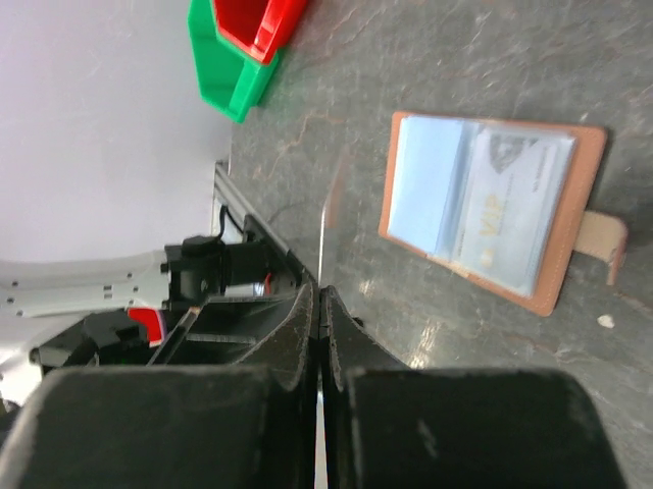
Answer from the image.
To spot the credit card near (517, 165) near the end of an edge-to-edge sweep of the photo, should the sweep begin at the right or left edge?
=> left
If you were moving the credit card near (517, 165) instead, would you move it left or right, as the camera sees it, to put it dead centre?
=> left
